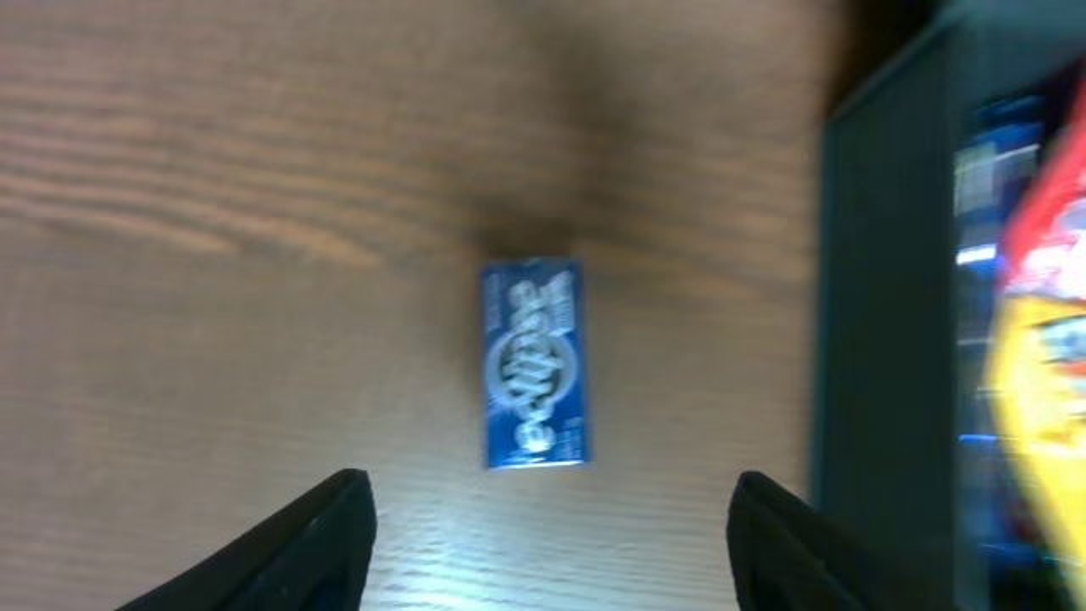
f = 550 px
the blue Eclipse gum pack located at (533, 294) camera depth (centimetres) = 20.8
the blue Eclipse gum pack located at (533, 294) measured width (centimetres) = 3.7
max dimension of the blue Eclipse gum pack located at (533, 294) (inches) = 3.0
